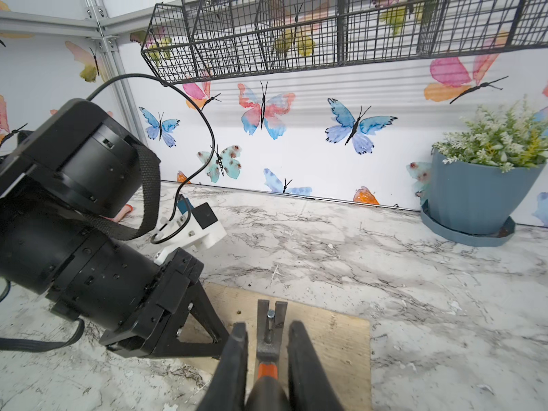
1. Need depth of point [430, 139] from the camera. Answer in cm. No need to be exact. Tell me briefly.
In camera coordinates, point [430, 139] has a depth of 47cm.
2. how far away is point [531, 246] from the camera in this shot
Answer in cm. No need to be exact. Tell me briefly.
Point [531, 246] appears at a camera distance of 39cm.
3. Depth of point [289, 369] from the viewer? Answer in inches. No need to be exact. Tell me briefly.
The range from the camera to point [289, 369] is 3in.
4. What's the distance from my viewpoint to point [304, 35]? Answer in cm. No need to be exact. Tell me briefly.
Point [304, 35] is at a depth of 46cm.
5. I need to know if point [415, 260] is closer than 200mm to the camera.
no
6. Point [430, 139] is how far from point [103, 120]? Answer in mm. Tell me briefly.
The direct distance between point [103, 120] and point [430, 139] works out to 532mm.
